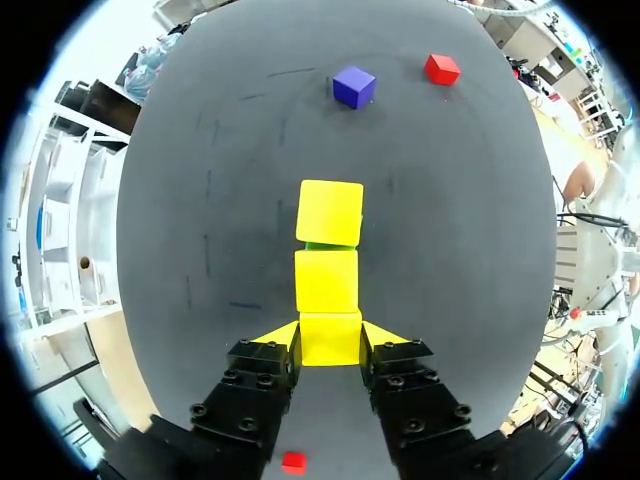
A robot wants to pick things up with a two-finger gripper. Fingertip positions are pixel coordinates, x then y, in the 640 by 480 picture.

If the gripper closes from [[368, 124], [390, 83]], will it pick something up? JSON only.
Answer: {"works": false, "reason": "slips"}

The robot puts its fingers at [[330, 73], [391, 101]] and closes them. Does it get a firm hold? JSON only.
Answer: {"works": true}

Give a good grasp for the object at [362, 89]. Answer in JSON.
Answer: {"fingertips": [[317, 91], [387, 103]]}

